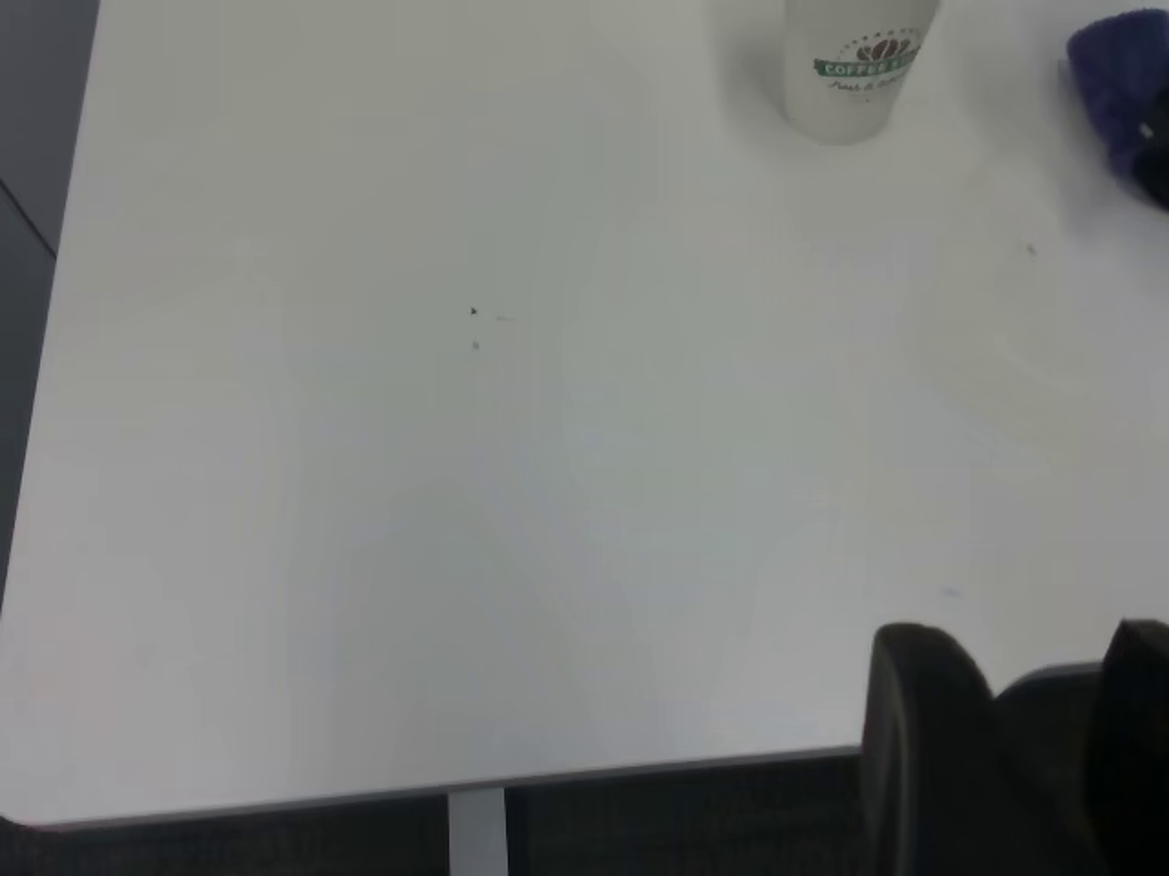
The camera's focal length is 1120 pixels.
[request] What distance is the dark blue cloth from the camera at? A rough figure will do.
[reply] Approx. 61 centimetres
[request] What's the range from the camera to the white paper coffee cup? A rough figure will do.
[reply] Approx. 56 centimetres
